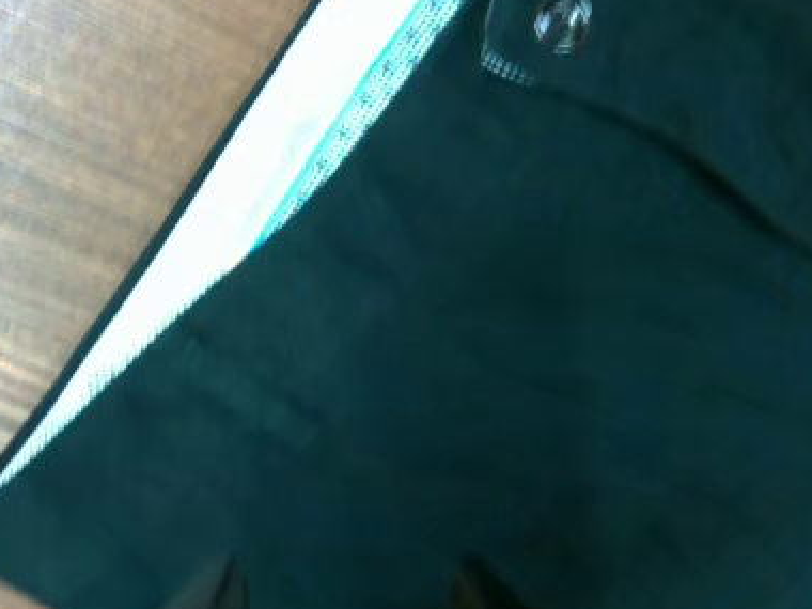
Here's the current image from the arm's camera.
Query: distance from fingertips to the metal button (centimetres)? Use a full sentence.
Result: From the fingertips, the distance to the metal button comes to 15.8 cm.
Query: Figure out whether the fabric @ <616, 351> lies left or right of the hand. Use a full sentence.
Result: For alignment with the fabric, the direction of travel is right.
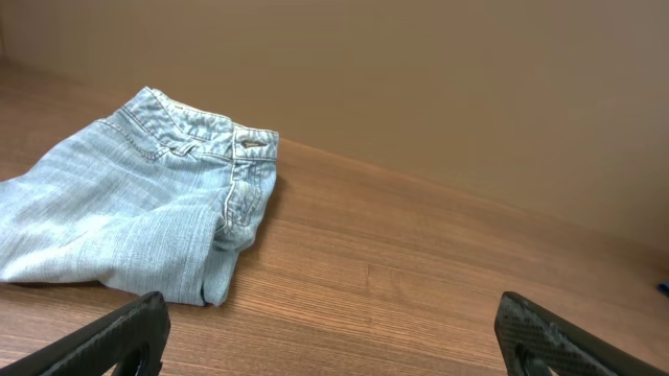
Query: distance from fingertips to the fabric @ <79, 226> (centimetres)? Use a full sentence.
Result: From the fingertips, the distance to the fabric @ <79, 226> comes to 28.2 cm.
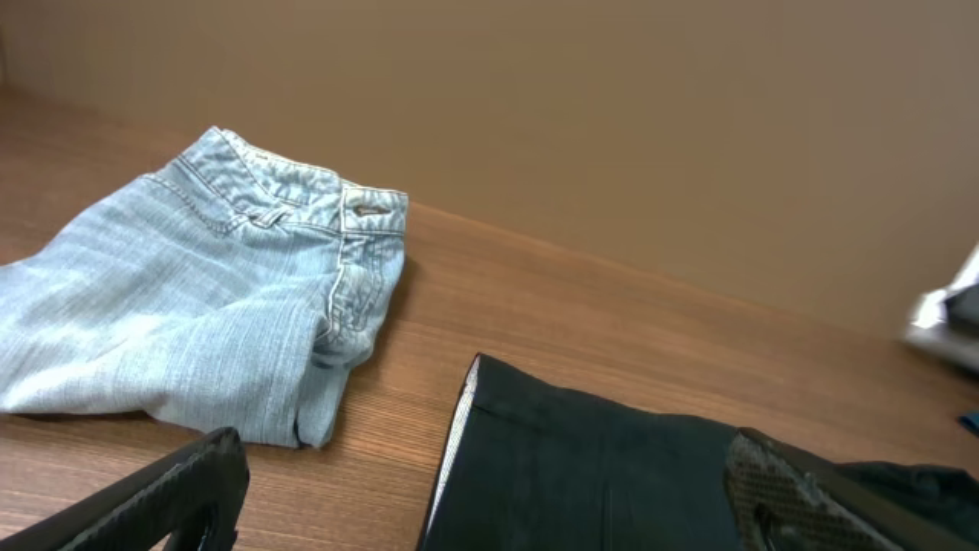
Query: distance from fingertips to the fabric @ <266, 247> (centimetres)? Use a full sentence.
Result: From the fingertips, the distance to the fabric @ <266, 247> comes to 33.5 cm.
